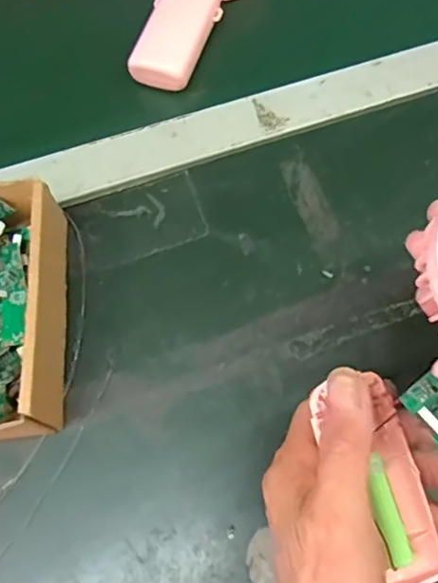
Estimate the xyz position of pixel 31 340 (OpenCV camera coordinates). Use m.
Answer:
(-0.095, 0.024, 0.307)

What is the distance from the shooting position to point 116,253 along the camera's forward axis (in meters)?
0.38

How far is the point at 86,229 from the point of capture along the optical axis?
1.261 ft

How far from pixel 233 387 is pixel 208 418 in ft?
0.07

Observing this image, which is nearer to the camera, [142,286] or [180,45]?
[142,286]

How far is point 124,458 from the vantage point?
333 mm

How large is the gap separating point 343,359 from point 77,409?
0.15 metres

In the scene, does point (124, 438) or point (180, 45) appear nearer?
point (124, 438)

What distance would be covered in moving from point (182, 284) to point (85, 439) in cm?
10.5

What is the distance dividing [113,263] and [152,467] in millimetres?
127

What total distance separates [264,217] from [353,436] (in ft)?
0.57

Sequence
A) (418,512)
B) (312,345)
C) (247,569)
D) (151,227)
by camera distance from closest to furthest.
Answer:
(418,512), (247,569), (312,345), (151,227)

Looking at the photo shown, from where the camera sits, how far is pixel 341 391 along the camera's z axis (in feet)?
0.84

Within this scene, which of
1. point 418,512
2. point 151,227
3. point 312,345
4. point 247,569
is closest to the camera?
point 418,512

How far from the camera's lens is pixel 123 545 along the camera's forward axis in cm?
32.1

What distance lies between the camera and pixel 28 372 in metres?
0.30

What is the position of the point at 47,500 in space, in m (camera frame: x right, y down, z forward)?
(-0.090, 0.111, 0.329)

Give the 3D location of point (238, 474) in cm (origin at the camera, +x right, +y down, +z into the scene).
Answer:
(1.1, 10.0, 33.2)

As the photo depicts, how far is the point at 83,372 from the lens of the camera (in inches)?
13.75

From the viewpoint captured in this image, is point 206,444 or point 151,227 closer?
point 206,444

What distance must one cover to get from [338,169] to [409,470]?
20.1cm

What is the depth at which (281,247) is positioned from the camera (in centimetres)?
37.3

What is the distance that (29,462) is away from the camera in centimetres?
33.5
